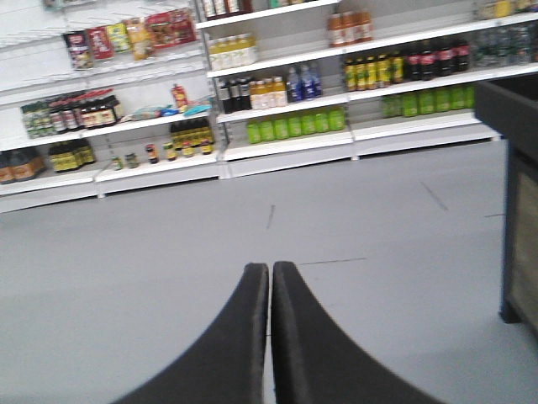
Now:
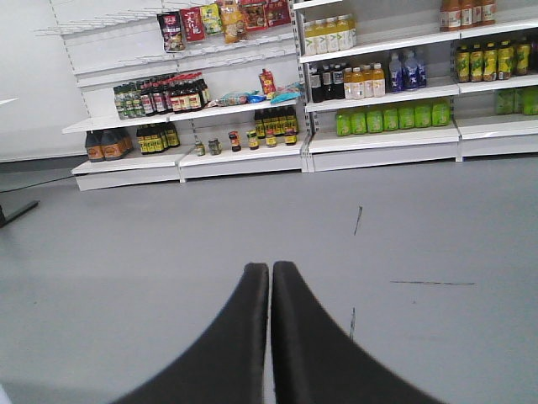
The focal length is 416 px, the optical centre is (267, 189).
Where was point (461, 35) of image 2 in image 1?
[345, 50]
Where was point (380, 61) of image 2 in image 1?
[280, 75]
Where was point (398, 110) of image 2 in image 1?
[301, 118]
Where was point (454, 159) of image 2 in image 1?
[350, 158]
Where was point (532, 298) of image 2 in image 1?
[407, 264]
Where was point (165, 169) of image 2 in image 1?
[81, 186]
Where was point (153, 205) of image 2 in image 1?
[71, 222]
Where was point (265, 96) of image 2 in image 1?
[178, 109]
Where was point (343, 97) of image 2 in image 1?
[250, 108]
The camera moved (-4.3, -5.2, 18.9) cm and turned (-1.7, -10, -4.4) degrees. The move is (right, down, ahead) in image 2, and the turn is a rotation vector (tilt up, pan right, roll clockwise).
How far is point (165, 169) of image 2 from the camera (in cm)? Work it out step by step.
Same point in image 1: (81, 186)
Lens distortion: small
Corrected for the turn = (81, 186) rotated by (1.7, 10, 4.4) degrees = (164, 163)
Shift in y = 163 - 169 = -6 px, too small to triangulate
Depth by eye ≈ 296.9 cm
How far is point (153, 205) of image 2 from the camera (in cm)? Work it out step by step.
Same point in image 1: (71, 222)
Lens distortion: small
Corrected for the turn = (71, 222) rotated by (1.7, 10, 4.4) degrees = (153, 196)
Shift in y = 196 - 205 = -9 px, too small to triangulate
Depth by eye ≈ 267.3 cm
